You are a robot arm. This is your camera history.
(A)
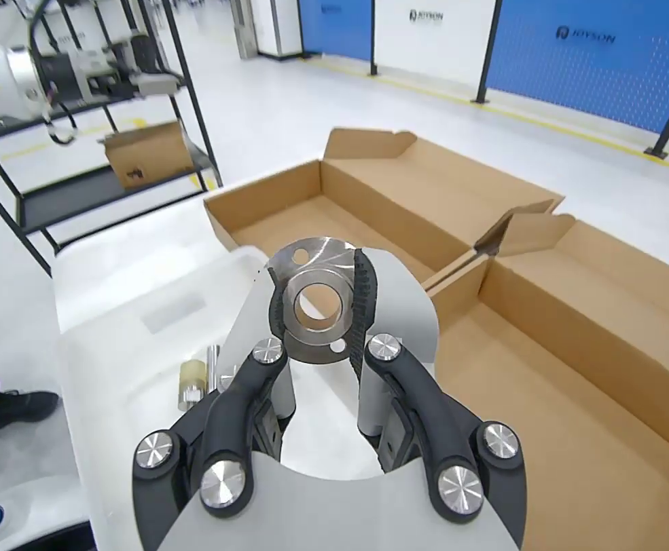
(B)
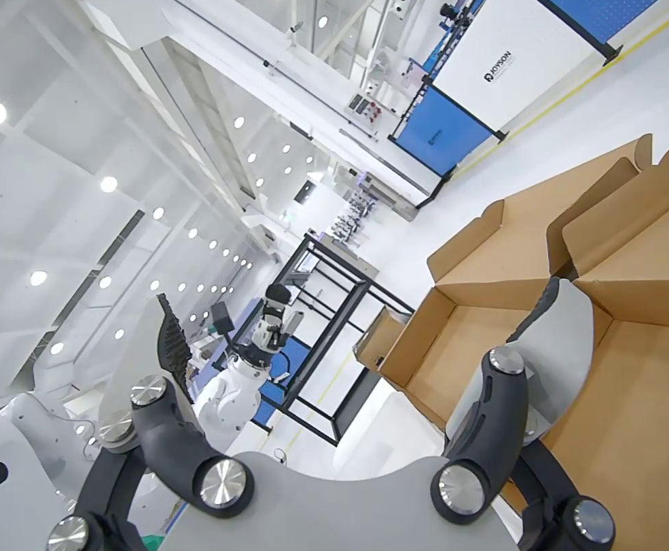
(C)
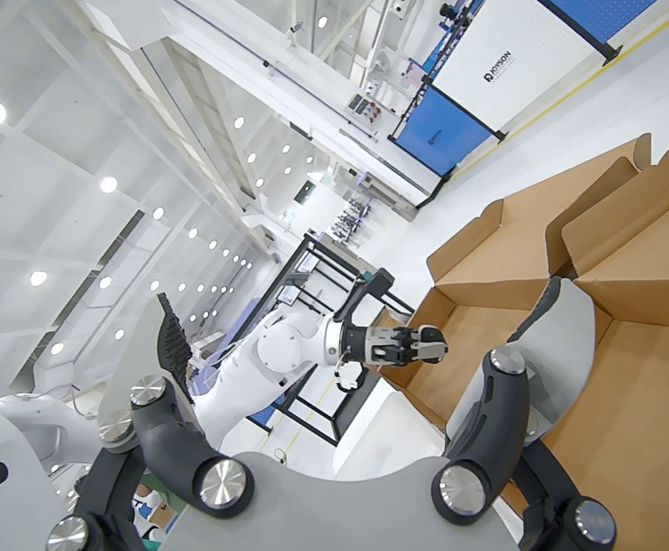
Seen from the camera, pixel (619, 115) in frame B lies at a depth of 174.2cm.
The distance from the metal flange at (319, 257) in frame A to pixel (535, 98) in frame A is 341.8cm.
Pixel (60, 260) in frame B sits 354.3cm from the camera.
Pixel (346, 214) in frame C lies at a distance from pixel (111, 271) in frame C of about 317.3cm.
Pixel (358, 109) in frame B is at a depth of 342.4cm.
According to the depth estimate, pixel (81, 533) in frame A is 52.4cm from the camera.
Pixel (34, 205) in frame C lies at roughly 294.0cm from the camera.
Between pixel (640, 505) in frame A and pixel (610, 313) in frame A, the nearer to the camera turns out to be pixel (640, 505) in frame A.
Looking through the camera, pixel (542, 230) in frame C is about 48.9cm away.
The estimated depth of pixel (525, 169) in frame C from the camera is 255.7cm.
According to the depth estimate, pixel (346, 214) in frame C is 483.7cm from the camera.
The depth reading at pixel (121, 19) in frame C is 216.8cm.
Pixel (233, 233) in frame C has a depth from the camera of 552.4cm.
